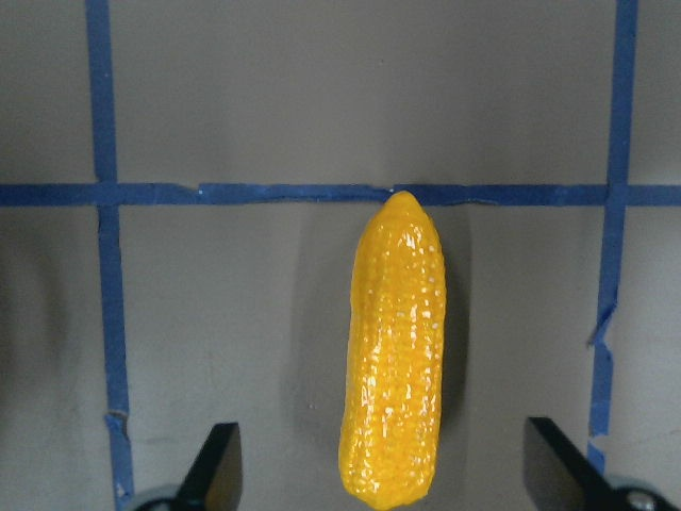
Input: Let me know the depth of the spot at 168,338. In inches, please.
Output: From the lens, the spot at 168,338 is about 9.1in away.
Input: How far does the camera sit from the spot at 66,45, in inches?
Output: The camera is separated from the spot at 66,45 by 8.3in.
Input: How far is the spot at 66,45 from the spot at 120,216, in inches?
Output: The distance separating the spot at 66,45 and the spot at 120,216 is roughly 3.0in.
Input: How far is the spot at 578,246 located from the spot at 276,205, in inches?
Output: The spot at 578,246 and the spot at 276,205 are 5.6in apart.
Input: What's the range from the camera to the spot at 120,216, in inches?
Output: The estimated depth of the spot at 120,216 from the camera is 8.7in.
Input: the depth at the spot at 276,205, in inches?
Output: The spot at 276,205 appears at a camera distance of 8.8in.
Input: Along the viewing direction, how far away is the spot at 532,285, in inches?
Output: The distance from the camera to the spot at 532,285 comes out to 9.2in.
